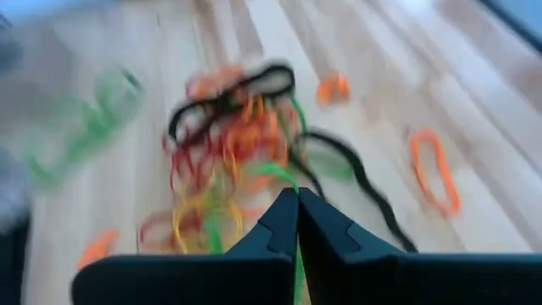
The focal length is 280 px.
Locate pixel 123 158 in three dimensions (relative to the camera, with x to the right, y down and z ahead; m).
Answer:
(-0.157, 0.004, 0.287)

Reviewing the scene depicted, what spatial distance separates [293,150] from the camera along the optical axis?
25.6cm

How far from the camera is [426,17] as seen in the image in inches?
13.36

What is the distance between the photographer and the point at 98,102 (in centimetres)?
33.2

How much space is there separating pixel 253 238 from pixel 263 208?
179 mm

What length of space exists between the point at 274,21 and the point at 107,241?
323 mm

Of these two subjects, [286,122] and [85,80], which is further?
[85,80]

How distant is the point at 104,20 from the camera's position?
41.5 cm

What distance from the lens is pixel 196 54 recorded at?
1.162 feet

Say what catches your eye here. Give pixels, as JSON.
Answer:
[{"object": "thin green rubber band", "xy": [279, 173]}]

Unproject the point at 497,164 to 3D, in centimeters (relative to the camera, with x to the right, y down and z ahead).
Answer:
(19.8, 0.9, 23.9)

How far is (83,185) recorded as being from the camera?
0.908 ft

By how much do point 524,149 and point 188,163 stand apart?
1.018 feet

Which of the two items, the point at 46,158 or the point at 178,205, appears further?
the point at 46,158

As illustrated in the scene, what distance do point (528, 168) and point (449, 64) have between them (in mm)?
131

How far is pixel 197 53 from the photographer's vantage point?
35.4 cm

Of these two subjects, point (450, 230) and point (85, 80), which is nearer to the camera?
point (450, 230)

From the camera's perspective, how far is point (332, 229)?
70 mm
